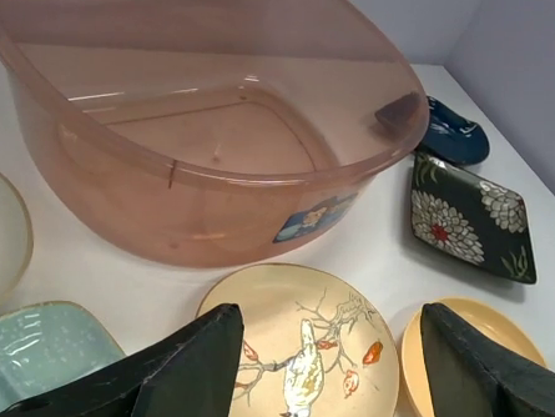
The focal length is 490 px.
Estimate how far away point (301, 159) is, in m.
0.64
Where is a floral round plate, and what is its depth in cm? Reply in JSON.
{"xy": [317, 381], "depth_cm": 45.4}
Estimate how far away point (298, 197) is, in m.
0.41
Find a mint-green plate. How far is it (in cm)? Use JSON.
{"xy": [40, 347], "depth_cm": 36.0}
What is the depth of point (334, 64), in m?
0.64
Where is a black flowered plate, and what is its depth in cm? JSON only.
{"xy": [467, 216], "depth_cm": 70.2}
